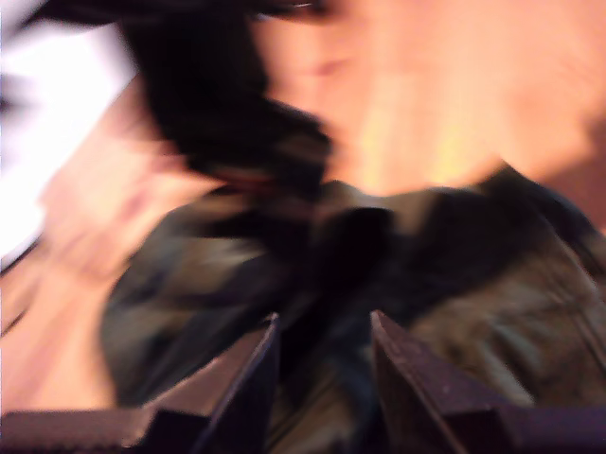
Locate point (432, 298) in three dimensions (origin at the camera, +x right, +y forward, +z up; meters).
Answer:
(0.062, 0.222, -0.033)

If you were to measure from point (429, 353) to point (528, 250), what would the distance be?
0.453 ft

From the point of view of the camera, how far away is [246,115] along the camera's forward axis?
154mm

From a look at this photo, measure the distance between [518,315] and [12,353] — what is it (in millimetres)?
411

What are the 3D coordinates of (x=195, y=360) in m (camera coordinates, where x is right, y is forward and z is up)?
(-0.070, 0.255, -0.075)

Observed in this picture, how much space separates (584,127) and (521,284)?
12.4 cm

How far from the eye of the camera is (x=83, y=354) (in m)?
0.334

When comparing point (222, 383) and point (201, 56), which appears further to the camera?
point (201, 56)

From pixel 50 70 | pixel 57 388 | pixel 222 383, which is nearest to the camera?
pixel 222 383

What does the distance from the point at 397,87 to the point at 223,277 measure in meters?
0.219

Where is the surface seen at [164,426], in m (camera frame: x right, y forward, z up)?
(-0.021, 0.060, -0.027)

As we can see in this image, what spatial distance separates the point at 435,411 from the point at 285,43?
0.522 meters

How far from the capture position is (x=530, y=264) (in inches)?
8.19

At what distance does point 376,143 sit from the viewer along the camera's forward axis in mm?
336

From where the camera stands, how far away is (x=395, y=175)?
12.01 inches

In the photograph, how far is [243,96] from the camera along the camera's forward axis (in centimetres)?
15.2

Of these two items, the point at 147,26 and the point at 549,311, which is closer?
the point at 147,26

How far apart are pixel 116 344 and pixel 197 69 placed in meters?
0.199

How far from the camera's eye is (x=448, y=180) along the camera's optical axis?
0.920ft

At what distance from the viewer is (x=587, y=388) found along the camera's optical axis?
16.8 centimetres

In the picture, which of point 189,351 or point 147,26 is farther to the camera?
point 189,351

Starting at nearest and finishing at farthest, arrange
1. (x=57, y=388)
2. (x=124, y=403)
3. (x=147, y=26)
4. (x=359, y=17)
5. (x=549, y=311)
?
(x=147, y=26) < (x=549, y=311) < (x=124, y=403) < (x=57, y=388) < (x=359, y=17)

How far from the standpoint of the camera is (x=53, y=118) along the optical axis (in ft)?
1.970
